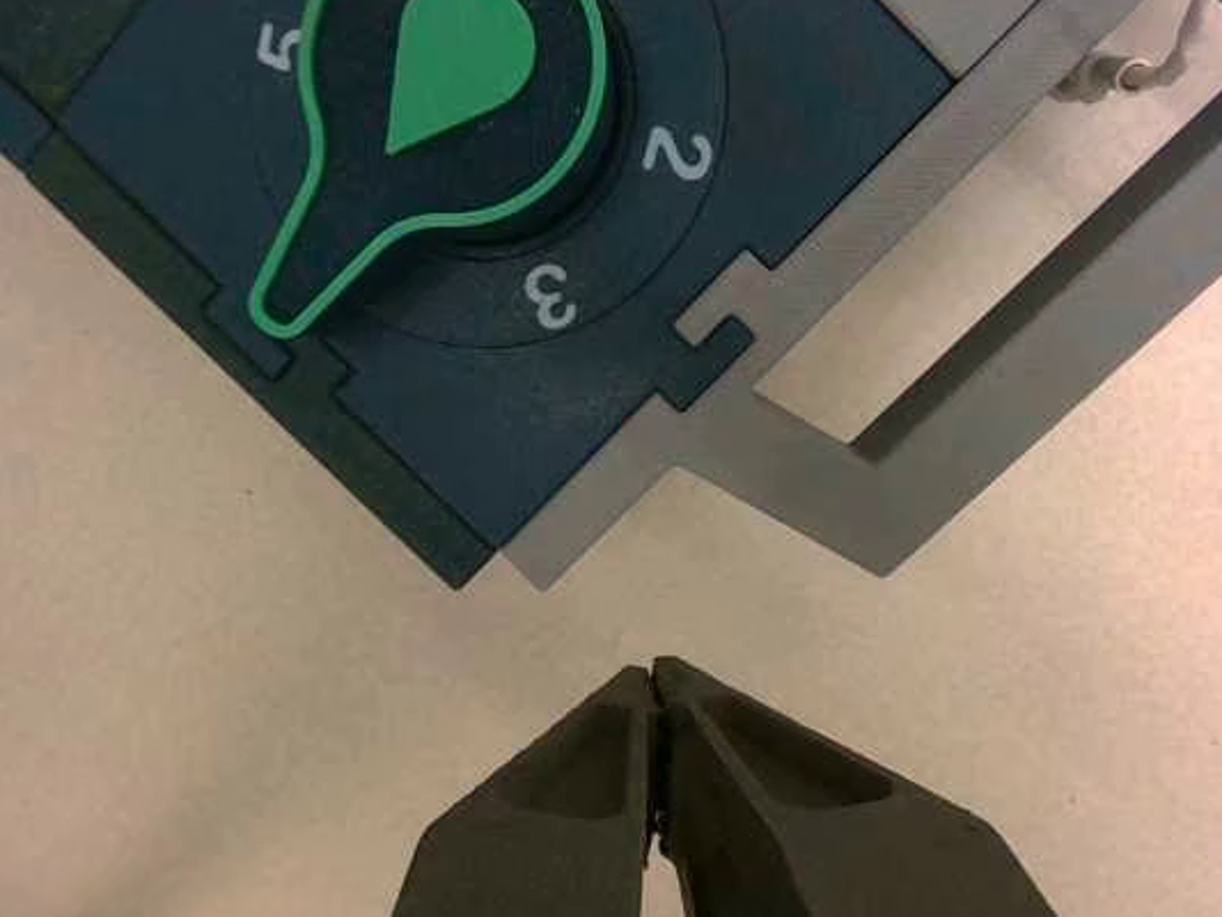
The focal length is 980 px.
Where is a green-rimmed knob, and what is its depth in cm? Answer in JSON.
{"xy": [459, 79], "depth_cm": 12.6}
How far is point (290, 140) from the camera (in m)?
0.150
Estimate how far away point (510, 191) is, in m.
0.130
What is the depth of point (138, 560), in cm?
26.4
